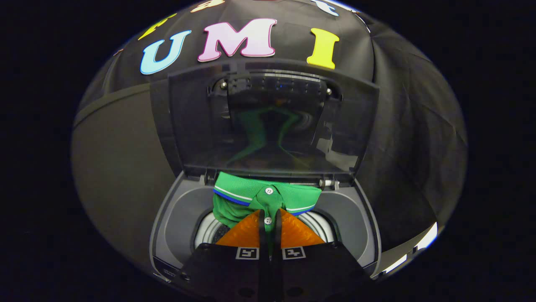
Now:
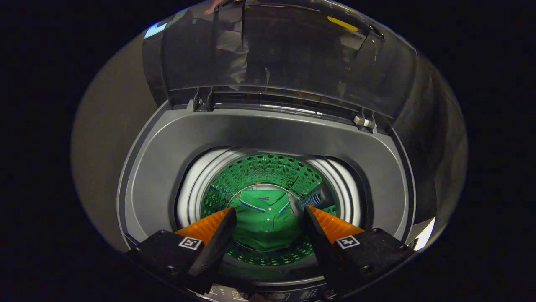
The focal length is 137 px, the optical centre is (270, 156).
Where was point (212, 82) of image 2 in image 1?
[216, 164]
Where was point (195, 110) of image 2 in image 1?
[205, 184]
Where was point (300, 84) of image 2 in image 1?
[275, 165]
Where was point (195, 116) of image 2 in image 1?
[206, 188]
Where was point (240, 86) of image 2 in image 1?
[235, 168]
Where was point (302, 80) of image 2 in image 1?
[276, 163]
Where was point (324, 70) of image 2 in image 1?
[290, 154]
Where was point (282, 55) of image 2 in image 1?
[261, 148]
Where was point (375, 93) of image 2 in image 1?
[335, 158]
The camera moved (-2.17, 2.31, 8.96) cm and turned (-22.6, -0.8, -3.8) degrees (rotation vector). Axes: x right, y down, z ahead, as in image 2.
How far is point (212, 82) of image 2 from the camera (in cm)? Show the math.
Same point in image 1: (216, 164)
Lens distortion: too large to triangulate
Depth by eye ≈ 13.7 cm
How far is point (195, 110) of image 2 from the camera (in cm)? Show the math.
Same point in image 1: (205, 184)
Lens distortion: too large to triangulate
Depth by eye ≈ 15.2 cm
